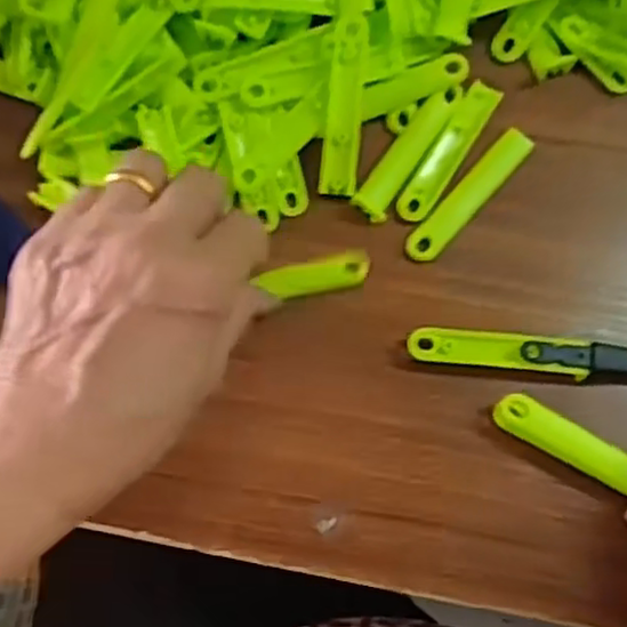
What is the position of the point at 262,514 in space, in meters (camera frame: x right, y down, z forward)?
(-0.022, 0.086, 0.321)

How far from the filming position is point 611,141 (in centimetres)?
36.5

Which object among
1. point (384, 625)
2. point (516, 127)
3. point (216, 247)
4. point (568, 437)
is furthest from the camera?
point (384, 625)

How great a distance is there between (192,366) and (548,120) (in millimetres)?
214

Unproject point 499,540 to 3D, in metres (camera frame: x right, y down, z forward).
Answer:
(0.078, 0.095, 0.313)

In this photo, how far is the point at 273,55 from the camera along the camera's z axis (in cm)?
35.8

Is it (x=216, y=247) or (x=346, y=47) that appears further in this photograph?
(x=346, y=47)

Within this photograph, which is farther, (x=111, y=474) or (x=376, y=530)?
(x=376, y=530)

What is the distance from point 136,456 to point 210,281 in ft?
0.217

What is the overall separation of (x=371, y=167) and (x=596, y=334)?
126 mm

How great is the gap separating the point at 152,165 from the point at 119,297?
0.067 meters

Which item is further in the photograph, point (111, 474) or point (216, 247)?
point (216, 247)

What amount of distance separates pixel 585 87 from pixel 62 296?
0.853ft

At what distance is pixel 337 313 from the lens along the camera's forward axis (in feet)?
1.112

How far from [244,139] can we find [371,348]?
0.113 metres

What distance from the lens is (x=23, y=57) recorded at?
362 millimetres

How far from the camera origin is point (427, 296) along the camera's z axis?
343mm

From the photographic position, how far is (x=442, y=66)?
35.9 centimetres

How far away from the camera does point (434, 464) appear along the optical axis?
12.65 inches

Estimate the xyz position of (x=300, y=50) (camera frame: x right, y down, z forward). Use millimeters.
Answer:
(-6, -119, 356)

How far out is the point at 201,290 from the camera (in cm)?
26.5

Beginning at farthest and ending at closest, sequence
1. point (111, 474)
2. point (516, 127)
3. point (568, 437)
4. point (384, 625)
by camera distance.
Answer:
point (384, 625), point (516, 127), point (568, 437), point (111, 474)

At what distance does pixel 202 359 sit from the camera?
267mm
